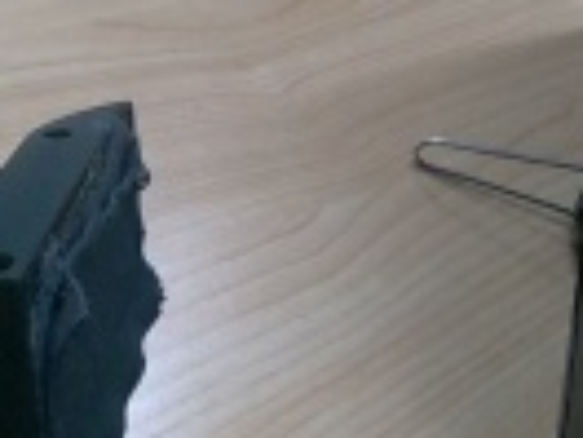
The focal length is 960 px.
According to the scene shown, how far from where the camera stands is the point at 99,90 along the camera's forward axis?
313 millimetres

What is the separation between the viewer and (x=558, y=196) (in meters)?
0.38

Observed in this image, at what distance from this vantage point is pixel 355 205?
332 mm

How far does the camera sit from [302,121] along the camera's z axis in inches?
13.55

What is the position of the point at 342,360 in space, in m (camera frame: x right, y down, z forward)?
(0.016, 0.042, 0.294)

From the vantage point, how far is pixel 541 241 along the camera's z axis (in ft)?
1.19

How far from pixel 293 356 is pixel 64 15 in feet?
0.46

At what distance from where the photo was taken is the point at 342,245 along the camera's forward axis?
1.047 feet

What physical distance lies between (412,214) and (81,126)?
0.819 feet

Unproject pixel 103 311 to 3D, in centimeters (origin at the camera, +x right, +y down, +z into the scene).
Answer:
(-1.8, 0.9, 9.1)

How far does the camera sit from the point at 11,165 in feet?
0.30

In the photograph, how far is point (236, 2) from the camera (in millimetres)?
367

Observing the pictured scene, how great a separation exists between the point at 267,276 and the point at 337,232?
0.113ft
